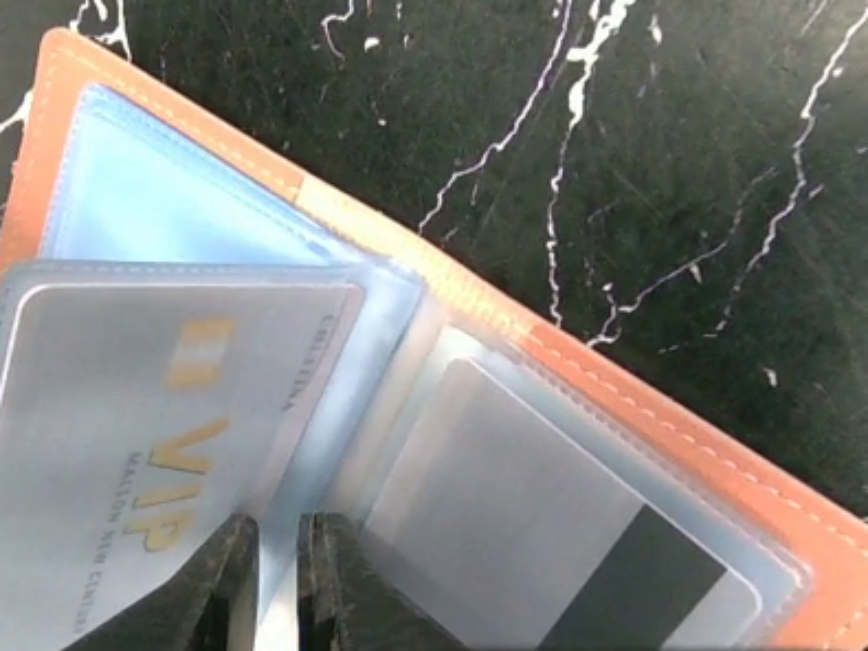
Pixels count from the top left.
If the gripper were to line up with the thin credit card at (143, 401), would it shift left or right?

left

